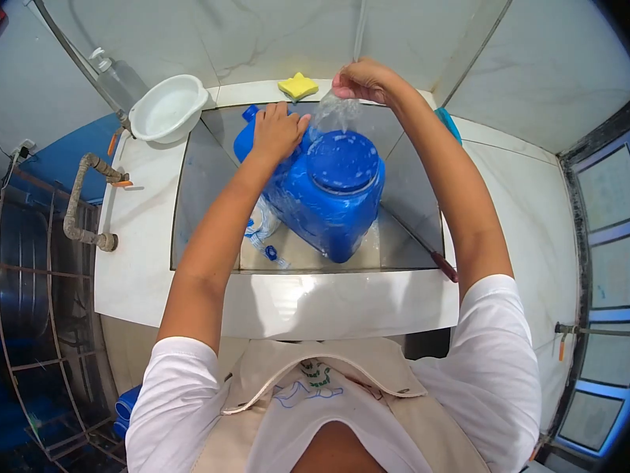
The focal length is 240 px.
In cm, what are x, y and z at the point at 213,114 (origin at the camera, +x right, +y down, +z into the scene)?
(-26.4, -32.4, 54.3)

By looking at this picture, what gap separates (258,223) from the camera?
34.40 inches

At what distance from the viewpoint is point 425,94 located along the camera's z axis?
1.862ft

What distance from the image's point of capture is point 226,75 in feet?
1.611

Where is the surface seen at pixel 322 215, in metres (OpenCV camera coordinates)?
(0.013, -0.038, 0.433)

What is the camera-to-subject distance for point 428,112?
0.246 metres

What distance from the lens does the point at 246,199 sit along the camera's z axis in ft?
1.033

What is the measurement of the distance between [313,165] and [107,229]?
0.543m

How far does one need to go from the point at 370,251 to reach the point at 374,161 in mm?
546

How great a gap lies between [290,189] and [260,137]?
0.119 meters

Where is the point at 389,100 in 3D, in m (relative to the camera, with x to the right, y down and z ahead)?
(0.102, -0.182, 0.279)

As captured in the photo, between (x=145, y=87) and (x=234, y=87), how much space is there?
0.844 feet

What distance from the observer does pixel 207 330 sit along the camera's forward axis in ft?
0.723

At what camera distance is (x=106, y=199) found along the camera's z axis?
46.8 cm

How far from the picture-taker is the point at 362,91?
1.055ft

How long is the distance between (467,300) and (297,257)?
2.314 ft

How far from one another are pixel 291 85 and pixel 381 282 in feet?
1.621

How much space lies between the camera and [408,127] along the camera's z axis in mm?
276
